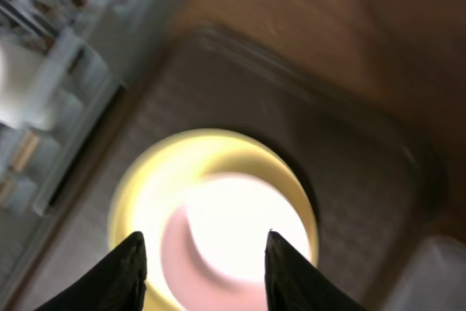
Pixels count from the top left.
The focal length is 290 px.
From the fingertips, the distance to the plate near (134,206) comes to 19 centimetres.
